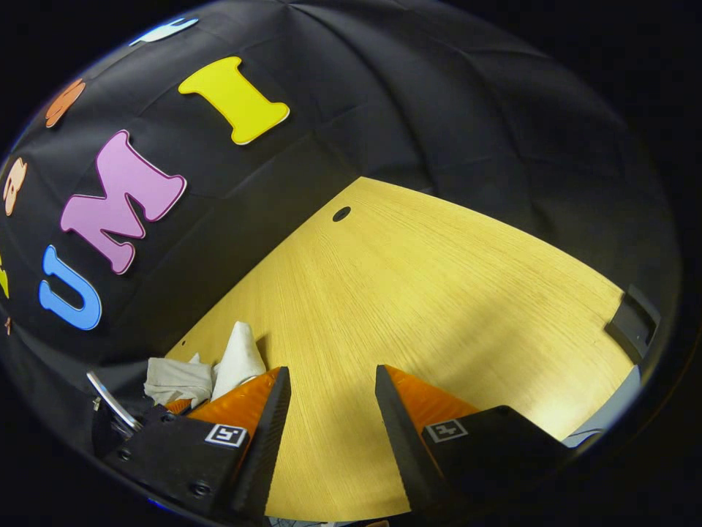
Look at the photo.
The depth of the yellow wooden table seen at x=438, y=293 is 269mm.
The Euclidean distance from the yellow wooden table seen at x=438, y=293 to point x=411, y=110 measures 537mm.
Looking at point x=231, y=433 and point x=295, y=204, what sits nearer the lens is point x=231, y=433.
How much farther point x=268, y=175 is than point x=340, y=296 from the camera: 197mm.
The distance of point x=268, y=175 from point x=340, y=296 is about 435mm.
